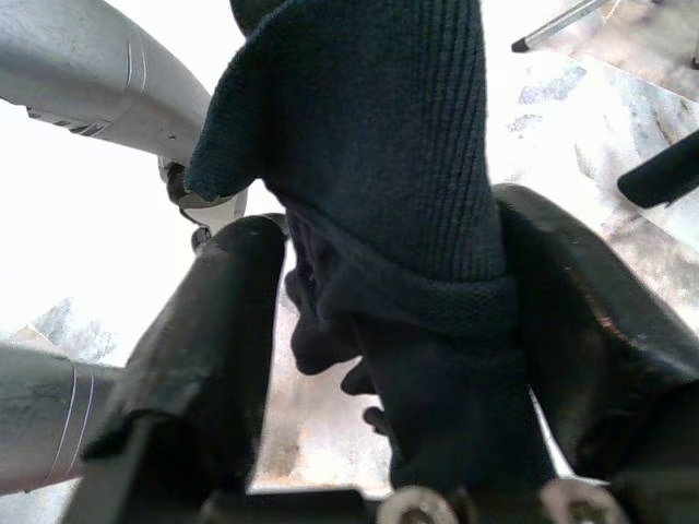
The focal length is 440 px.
closest between the surface at (615, 460) and the surface at (611, 213) ... surface at (615, 460)
the surface at (421, 223) camera distance (centimeters) ... 7.0
distance from camera to the surface at (255, 155) (centimeters) ... 8.7
